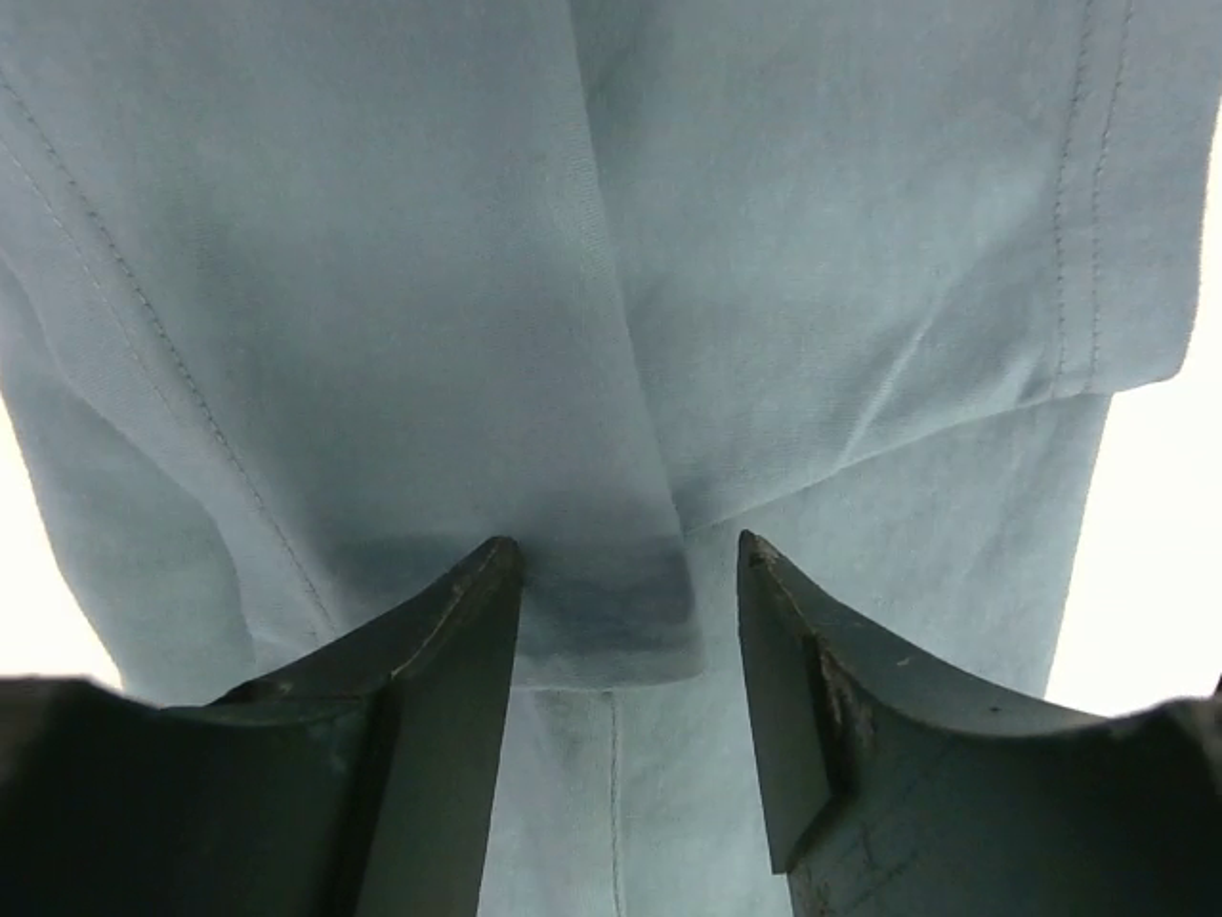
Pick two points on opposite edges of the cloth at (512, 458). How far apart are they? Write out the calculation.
Real size ≈ 21.3 cm
Edges: (27, 458), (1091, 458)
Apparent size = 1091 - 27 = 1064 px
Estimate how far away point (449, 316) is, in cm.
13.5
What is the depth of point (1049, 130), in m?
0.137
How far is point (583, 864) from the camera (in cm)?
18.3
